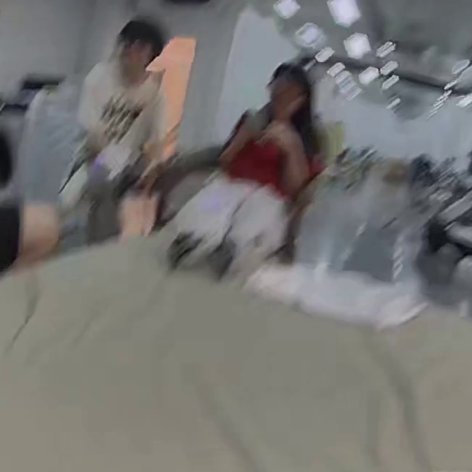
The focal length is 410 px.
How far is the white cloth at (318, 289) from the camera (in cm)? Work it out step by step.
True size ≈ 43.2 cm
Edge pixels: (253, 274), (418, 313)
Size in pixels = √((418 - 253)² + (313 - 274)²) = 170 px
Depth = focal length × true size / size in pixels = 410 × 43.2 / 170 = 104.2 cm
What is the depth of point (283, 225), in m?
1.477
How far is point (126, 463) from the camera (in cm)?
41.7
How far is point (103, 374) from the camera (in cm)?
55.7
